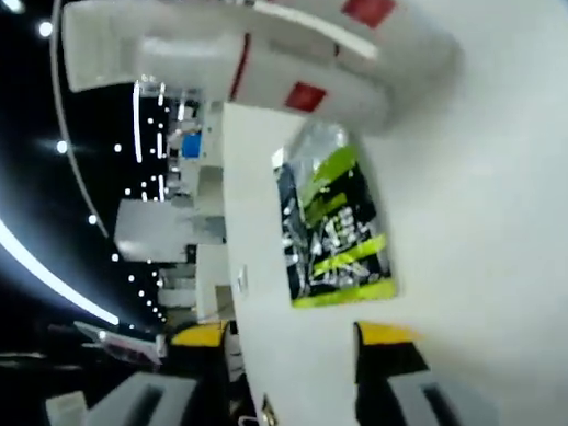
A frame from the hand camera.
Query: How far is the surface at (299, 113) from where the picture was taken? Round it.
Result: ~0.09 m
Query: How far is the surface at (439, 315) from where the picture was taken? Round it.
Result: ~0.07 m
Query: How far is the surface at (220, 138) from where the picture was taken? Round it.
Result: ~2.47 m
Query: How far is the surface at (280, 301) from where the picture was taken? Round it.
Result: ~0.24 m
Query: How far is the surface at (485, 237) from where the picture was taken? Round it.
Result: ~0.06 m
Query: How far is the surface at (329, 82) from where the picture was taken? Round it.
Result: ~0.08 m
